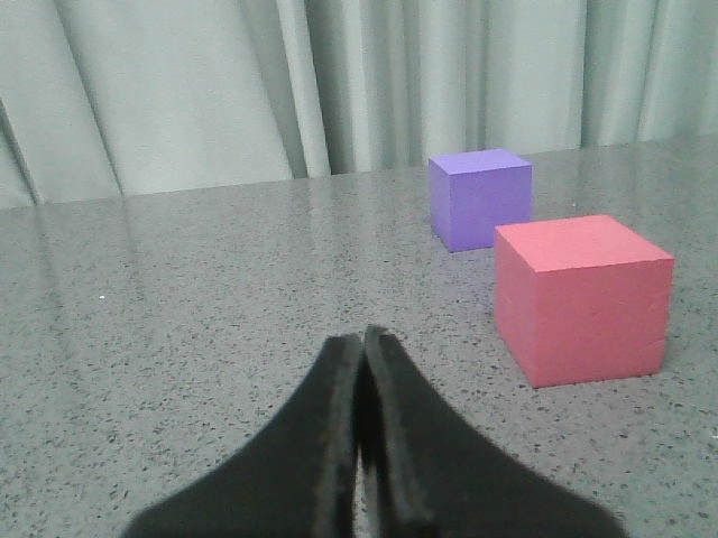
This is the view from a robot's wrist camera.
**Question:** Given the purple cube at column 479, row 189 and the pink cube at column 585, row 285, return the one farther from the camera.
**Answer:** That would be the purple cube.

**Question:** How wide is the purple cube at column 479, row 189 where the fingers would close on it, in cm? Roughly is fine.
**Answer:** 8 cm wide.

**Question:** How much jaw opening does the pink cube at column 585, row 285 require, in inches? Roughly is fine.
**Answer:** Probably around 3 in.

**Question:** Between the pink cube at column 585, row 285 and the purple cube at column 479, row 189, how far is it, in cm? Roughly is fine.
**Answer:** Best guess: 17 cm.

